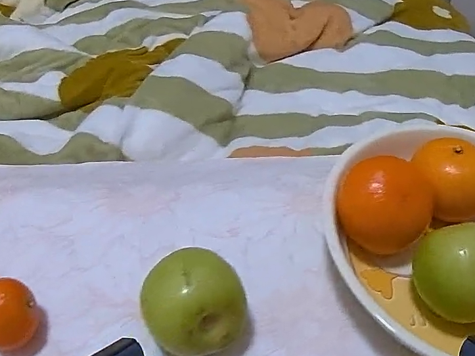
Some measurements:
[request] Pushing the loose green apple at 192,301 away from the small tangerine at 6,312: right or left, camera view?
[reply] right
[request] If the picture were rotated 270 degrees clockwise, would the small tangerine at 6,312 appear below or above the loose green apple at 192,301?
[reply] below
